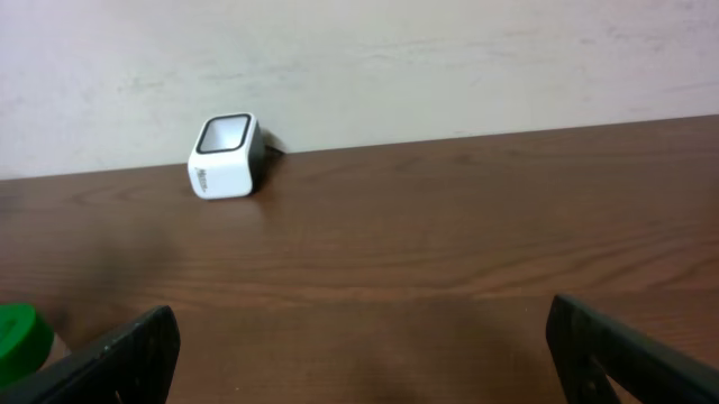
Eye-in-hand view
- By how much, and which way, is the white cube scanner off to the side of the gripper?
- Left by 17.2 centimetres
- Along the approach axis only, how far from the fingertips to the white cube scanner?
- 37.7 centimetres
